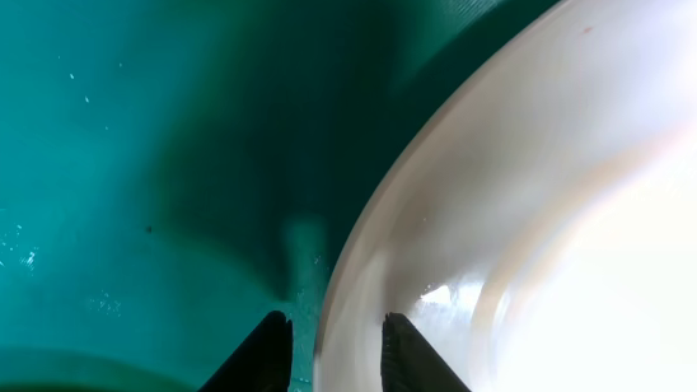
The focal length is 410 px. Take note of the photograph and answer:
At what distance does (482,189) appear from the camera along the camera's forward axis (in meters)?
0.092

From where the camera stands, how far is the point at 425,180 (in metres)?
0.092

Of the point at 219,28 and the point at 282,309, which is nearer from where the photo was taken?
the point at 219,28

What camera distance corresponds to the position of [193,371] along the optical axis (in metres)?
0.120

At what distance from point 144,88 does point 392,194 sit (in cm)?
5.9

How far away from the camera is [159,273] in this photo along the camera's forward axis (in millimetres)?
107

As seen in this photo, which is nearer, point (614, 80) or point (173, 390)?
point (614, 80)

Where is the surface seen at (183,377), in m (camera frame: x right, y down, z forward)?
(-0.049, 0.054, 0.121)

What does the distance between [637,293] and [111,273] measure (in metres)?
0.132

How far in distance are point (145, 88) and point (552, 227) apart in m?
0.095

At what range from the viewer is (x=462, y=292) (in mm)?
101

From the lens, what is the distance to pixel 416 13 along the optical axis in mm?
79

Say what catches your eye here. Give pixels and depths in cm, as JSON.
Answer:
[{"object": "tray floor", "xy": [79, 148], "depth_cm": 9.4}]

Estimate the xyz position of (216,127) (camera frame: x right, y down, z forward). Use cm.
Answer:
(-2.9, -1.5, 9.1)

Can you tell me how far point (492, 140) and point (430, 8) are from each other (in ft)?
0.098

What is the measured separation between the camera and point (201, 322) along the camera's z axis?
113 millimetres

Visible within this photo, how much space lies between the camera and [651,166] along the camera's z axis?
0.089 meters

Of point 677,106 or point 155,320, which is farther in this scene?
point 155,320
